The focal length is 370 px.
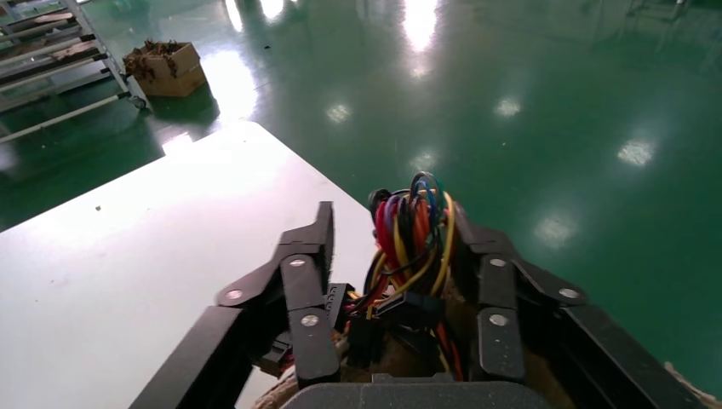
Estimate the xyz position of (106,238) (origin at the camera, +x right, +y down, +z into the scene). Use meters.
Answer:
(-0.421, 0.049, 0.605)

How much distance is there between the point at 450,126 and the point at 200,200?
1.295 meters

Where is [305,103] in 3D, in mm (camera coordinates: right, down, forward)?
(-312, -562, 1988)

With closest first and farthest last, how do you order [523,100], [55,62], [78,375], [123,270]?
[78,375], [123,270], [523,100], [55,62]

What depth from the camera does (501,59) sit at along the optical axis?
2.054 meters

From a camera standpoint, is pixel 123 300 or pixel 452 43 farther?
pixel 452 43

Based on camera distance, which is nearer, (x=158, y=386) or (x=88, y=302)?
(x=158, y=386)

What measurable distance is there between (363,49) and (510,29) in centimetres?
93.2

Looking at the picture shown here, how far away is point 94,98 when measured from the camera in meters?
2.470

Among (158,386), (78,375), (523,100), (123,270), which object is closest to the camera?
(158,386)

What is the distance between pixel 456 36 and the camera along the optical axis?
7.600 ft

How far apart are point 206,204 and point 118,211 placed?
161 millimetres

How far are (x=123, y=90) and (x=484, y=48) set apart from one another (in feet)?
7.676

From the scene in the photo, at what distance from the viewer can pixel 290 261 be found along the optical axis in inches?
4.64

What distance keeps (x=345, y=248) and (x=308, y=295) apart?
0.427 m

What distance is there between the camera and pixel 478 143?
5.191 ft

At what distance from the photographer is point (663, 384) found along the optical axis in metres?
0.077

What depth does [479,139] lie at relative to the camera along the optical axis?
1.605 metres

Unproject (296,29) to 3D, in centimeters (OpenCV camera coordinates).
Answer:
(-49.3, -132.5, 273.3)

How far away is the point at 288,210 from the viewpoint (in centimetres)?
60.1

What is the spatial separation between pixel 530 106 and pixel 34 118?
2.945m

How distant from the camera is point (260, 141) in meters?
0.755

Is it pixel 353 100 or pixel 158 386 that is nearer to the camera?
pixel 158 386
